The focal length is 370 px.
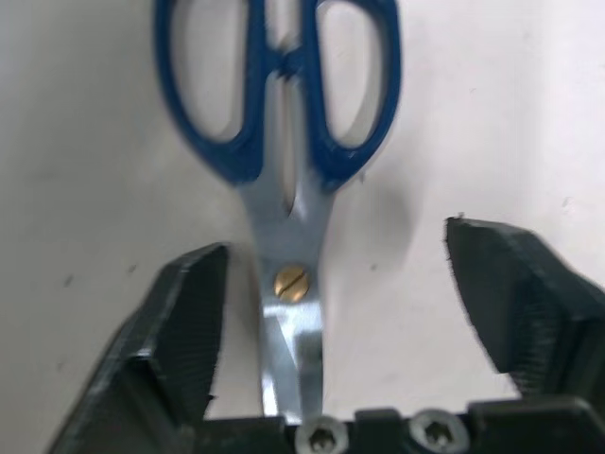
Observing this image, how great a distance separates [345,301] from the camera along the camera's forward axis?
0.113m

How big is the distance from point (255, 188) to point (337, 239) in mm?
30

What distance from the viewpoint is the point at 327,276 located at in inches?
4.46

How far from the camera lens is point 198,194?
0.358 ft

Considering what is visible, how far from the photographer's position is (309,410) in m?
0.096

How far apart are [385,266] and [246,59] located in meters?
0.079

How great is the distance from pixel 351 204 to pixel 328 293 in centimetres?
2.9

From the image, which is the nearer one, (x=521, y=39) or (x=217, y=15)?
(x=217, y=15)

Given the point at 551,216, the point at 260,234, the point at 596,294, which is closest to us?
the point at 596,294

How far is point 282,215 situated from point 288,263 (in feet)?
0.047

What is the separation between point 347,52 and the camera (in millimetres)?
128

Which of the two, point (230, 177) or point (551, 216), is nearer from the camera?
point (230, 177)

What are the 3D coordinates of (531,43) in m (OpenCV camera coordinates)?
(0.096, -0.076, 0.151)

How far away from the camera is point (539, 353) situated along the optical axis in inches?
2.59

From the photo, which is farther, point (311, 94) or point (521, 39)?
point (521, 39)

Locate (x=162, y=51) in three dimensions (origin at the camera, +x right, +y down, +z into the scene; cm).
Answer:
(-4.1, -5.4, 11.3)

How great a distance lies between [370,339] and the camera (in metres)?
0.113

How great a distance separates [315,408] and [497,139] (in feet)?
0.375

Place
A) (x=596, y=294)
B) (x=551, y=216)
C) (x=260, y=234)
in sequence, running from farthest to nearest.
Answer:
(x=551, y=216) → (x=260, y=234) → (x=596, y=294)

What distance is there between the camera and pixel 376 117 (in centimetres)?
12.5

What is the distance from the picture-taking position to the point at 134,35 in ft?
0.368

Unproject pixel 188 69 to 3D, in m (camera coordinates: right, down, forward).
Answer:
(-0.034, -0.049, 0.115)

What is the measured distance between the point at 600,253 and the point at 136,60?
0.581 feet
